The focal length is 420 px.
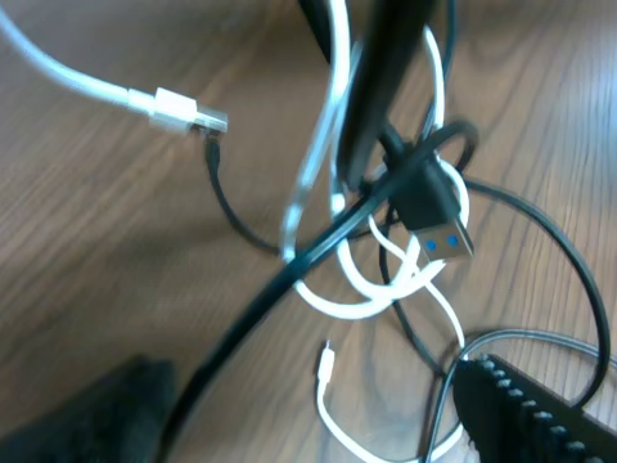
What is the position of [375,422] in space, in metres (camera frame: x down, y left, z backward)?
(0.117, -0.041, -0.254)

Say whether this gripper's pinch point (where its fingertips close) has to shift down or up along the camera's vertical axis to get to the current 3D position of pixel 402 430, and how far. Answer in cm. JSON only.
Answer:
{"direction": "down", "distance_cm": 8.7}

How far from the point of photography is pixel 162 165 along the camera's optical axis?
0.337 metres

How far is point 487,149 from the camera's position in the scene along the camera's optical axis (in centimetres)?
35.0

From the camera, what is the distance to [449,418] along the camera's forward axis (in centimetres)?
25.6

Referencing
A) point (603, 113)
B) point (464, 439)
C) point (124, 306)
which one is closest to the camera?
point (464, 439)

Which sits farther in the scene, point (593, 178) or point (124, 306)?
point (593, 178)

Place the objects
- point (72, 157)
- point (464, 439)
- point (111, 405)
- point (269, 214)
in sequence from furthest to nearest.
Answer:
1. point (72, 157)
2. point (269, 214)
3. point (464, 439)
4. point (111, 405)

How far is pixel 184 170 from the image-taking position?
1.097 ft

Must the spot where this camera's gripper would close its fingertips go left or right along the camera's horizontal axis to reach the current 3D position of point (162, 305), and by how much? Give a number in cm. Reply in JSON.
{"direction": "left", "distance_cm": 10.0}

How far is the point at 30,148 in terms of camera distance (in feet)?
1.122

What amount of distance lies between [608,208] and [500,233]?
9.6 cm

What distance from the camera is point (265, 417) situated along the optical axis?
0.835 ft

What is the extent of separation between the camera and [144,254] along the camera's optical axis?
0.302m

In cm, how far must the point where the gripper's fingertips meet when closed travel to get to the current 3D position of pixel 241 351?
18.7

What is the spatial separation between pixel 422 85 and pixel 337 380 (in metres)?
0.268

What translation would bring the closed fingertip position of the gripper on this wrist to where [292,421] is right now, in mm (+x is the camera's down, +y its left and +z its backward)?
(82, 10, -158)

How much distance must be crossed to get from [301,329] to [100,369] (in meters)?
0.130

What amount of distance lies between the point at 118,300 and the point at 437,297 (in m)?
0.220

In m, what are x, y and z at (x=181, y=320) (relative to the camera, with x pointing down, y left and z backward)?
(0.060, 0.085, -0.280)

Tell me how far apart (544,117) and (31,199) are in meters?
0.433

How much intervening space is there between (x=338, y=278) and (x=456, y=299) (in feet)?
0.276

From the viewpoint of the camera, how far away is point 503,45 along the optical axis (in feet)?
1.335

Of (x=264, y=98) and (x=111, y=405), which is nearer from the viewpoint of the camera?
(x=111, y=405)

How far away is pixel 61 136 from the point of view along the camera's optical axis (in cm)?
34.8

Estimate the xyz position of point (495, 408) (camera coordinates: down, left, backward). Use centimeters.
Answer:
(3.6, -3.8, -8.3)

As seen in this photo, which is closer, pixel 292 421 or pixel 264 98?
pixel 292 421
